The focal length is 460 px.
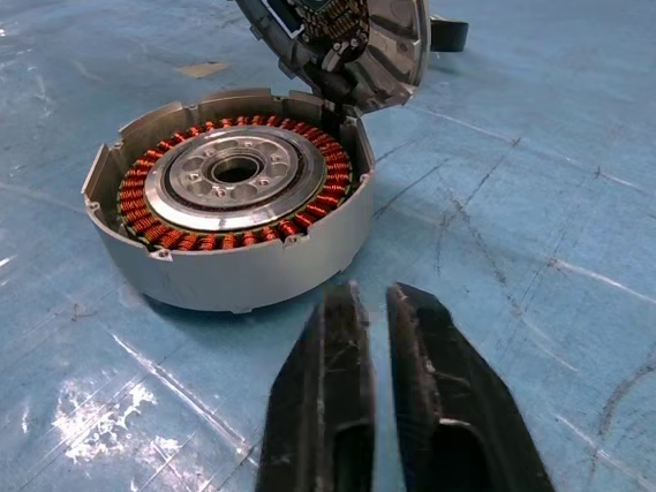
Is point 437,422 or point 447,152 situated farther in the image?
point 447,152

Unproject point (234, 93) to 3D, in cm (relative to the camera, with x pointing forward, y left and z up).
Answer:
(17.7, 3.7, 6.0)

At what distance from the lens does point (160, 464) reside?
111 mm

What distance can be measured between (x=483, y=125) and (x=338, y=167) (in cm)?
9.4

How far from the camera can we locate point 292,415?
64 millimetres

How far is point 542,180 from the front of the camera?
17.9 cm

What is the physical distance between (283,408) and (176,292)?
0.074 m

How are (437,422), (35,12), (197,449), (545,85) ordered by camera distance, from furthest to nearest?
1. (35,12)
2. (545,85)
3. (197,449)
4. (437,422)

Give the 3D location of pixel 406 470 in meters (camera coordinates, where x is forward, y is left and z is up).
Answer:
(0.072, -0.012, -0.036)

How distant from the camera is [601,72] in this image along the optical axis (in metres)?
0.236

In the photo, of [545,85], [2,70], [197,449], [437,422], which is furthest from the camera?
[2,70]

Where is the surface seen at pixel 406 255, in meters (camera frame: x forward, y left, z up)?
(0.156, -0.027, -0.003)

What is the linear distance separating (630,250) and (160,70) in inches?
10.58

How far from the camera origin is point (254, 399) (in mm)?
122

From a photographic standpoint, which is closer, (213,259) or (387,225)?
(213,259)

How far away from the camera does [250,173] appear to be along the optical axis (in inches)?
6.20

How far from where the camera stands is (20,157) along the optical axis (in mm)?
223

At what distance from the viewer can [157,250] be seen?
130 mm

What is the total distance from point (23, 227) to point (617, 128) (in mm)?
257

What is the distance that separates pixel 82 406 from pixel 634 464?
140mm

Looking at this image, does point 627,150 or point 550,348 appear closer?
point 550,348

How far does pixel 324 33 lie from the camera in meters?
0.149

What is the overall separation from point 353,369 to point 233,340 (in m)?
0.076
